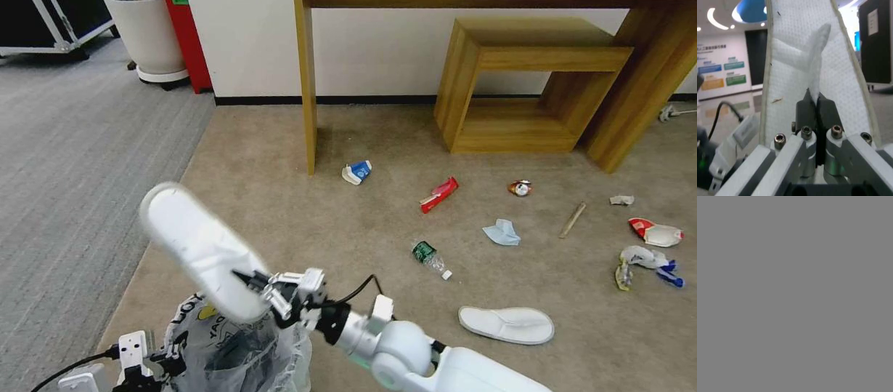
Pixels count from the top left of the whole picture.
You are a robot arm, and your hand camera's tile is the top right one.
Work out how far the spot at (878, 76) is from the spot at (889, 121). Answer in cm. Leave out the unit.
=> 139
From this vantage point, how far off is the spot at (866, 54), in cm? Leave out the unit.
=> 245
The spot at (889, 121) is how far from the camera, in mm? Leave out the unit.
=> 1154
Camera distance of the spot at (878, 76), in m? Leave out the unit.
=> 2.29
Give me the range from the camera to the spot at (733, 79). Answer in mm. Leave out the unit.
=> 5191
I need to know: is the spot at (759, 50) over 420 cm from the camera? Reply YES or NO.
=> YES
